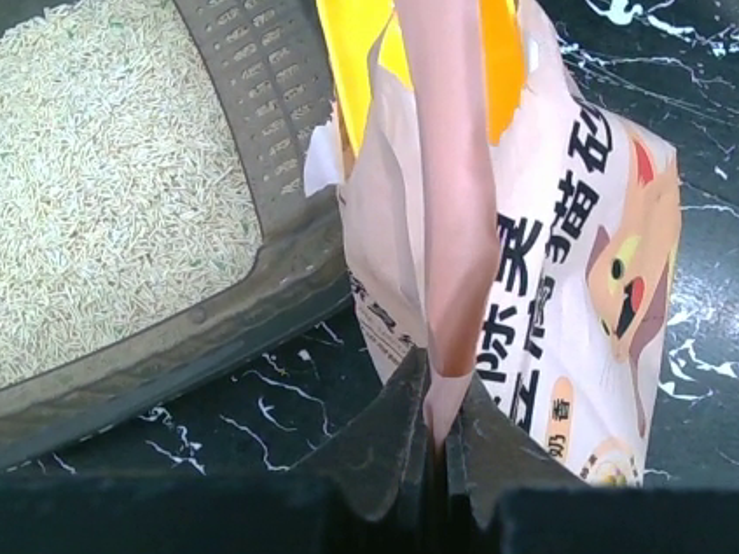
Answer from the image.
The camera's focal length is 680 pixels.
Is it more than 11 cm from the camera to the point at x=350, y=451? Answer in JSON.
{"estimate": false}

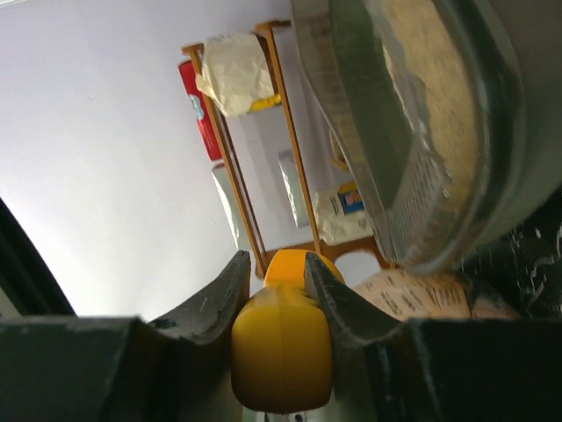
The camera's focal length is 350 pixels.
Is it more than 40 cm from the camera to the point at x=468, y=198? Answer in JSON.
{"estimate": false}

